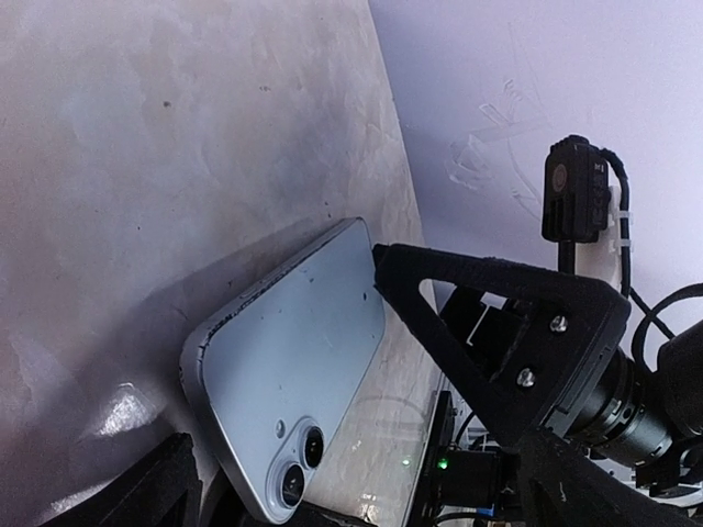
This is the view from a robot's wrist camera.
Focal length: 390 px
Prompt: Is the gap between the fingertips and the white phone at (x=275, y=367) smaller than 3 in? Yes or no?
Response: yes

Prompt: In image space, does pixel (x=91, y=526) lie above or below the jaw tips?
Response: below

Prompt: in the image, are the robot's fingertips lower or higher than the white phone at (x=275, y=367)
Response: lower

